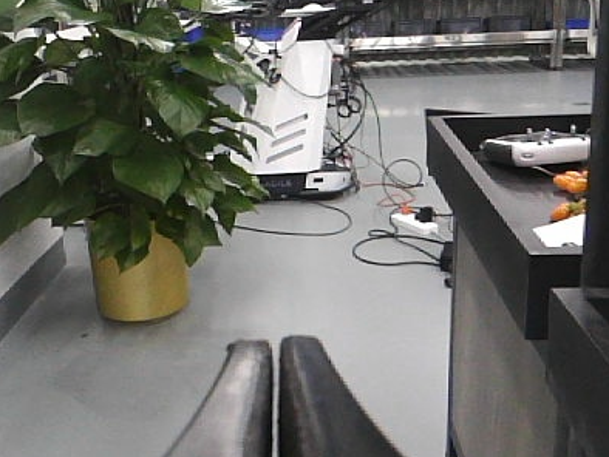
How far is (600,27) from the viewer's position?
2.246 ft

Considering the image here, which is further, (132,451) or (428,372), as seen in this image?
(428,372)

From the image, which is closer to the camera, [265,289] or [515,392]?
[515,392]

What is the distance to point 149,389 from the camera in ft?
6.593

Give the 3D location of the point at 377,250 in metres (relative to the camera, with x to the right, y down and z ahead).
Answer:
(0.284, 0.085, 2.965)

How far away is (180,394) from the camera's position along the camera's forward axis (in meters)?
1.983

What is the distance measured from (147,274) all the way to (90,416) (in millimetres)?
526

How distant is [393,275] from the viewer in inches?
107.49

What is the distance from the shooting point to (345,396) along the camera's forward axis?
0.318 feet

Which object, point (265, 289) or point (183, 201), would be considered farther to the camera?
point (265, 289)

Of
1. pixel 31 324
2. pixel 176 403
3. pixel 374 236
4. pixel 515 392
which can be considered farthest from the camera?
pixel 374 236

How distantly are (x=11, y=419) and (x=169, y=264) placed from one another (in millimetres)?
654

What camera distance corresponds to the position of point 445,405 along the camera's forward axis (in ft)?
6.331

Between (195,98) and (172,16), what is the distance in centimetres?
30.6

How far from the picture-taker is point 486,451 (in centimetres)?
130.1

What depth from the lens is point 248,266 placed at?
282.8 centimetres

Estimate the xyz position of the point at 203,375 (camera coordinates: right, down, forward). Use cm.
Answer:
(-27.2, 39.8, 206.7)

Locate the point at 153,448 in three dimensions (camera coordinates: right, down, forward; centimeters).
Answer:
(-34.5, 50.5, 176.1)

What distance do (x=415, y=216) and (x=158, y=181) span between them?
153.5 cm

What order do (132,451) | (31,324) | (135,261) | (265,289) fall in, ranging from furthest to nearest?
1. (265,289)
2. (31,324)
3. (135,261)
4. (132,451)

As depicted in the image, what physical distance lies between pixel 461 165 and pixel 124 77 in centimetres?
123.8

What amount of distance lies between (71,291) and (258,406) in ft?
8.782

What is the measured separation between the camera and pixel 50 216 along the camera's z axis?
208.8 centimetres
